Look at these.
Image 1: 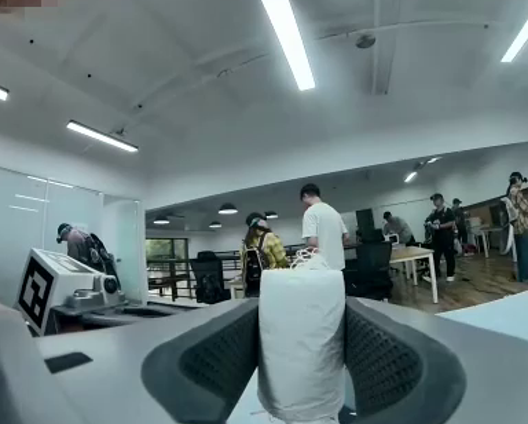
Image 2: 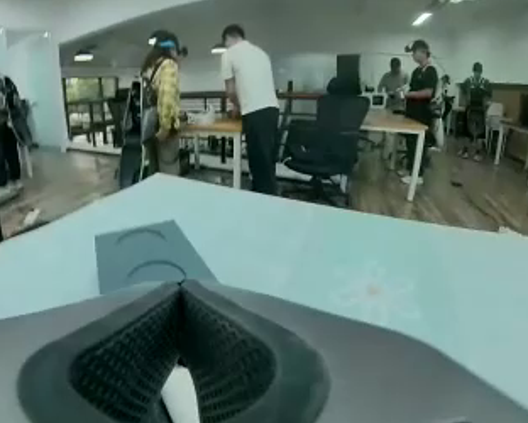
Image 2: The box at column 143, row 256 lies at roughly 0.36 metres from the camera.
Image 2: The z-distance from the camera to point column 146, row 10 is 2.50 metres.
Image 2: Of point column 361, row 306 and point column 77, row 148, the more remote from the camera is point column 77, row 148.
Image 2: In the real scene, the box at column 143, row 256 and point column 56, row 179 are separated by 3.37 metres, point to point.
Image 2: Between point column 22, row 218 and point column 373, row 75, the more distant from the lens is point column 373, row 75.
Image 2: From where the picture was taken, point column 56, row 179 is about 2.61 metres away.
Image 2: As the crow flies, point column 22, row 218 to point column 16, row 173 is 1.07 metres.
